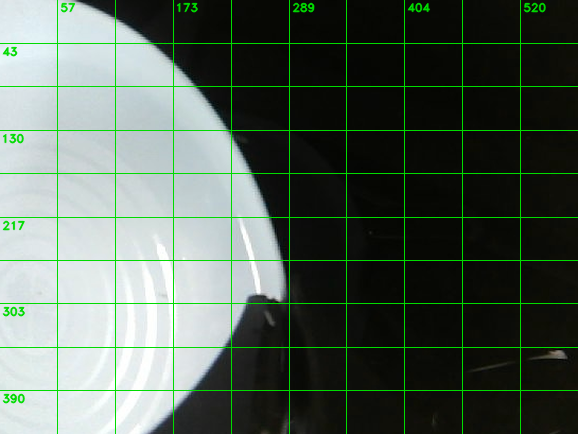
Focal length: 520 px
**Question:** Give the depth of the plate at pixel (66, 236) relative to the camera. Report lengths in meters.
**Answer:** Looks like 0.154 m.

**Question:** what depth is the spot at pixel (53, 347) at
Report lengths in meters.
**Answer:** Somewhere near 0.155 m.

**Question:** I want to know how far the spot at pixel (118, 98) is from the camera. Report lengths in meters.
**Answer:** Around 0.147 m.

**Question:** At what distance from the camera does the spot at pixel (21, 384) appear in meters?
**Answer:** Approximately 0.157 m.

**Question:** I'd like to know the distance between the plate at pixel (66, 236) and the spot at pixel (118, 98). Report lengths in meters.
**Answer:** Estimated: 0.044 m.

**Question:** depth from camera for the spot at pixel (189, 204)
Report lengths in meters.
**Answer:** About 0.148 m.

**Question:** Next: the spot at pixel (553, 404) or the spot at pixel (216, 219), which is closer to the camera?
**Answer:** The spot at pixel (216, 219) is nearer the lens.

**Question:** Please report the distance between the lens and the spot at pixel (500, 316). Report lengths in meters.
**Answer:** 0.181 m, roughly.

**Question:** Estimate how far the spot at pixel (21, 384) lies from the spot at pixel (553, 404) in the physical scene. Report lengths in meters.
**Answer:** Straight line: 0.166 m.

